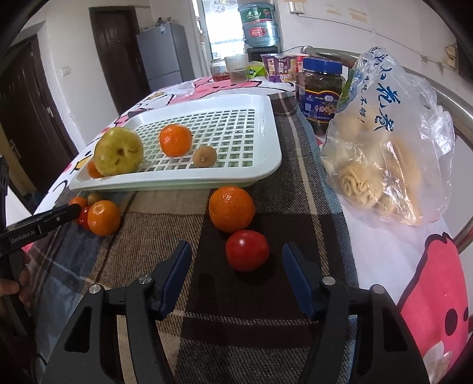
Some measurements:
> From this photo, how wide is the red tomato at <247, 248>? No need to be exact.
approximately 3 centimeters
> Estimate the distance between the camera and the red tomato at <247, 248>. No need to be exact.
approximately 12 centimeters
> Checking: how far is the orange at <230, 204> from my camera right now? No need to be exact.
approximately 14 centimeters
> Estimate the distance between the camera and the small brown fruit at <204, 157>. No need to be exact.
approximately 19 centimeters
